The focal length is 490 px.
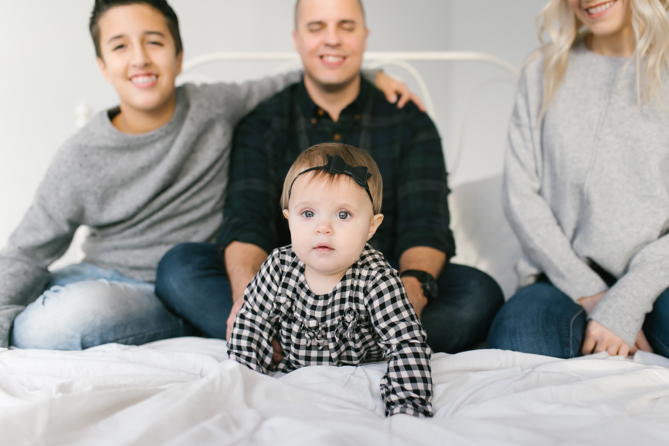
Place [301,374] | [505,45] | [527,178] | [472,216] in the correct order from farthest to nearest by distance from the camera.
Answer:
[505,45] > [472,216] > [527,178] > [301,374]

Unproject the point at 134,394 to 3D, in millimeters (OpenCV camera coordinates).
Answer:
(-313, 268, 770)

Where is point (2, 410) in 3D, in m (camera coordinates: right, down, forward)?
(-0.53, 0.30, 0.79)

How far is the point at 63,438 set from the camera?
0.66 meters

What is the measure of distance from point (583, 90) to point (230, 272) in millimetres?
1061

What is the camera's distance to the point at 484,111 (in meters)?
3.31

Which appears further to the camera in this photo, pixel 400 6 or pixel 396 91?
pixel 400 6

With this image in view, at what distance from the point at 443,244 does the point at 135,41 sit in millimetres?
999

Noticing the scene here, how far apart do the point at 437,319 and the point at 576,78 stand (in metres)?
0.76

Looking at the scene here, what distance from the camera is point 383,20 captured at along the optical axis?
125 inches

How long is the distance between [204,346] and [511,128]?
1.02 meters

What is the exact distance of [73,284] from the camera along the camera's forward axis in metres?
1.30

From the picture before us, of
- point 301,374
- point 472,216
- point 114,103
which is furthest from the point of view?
point 114,103

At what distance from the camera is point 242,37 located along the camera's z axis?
2.57m

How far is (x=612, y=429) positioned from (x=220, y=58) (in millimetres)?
1869

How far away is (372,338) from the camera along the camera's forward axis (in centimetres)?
97

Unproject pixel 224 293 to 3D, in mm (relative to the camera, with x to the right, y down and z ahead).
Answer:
(-290, 186, 1298)

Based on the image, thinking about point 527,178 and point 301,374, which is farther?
point 527,178

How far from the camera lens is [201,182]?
1.50m

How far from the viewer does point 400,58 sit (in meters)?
2.16

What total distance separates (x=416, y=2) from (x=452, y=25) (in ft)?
1.03

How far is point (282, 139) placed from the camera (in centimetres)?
151

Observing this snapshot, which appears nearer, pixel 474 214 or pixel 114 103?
pixel 474 214
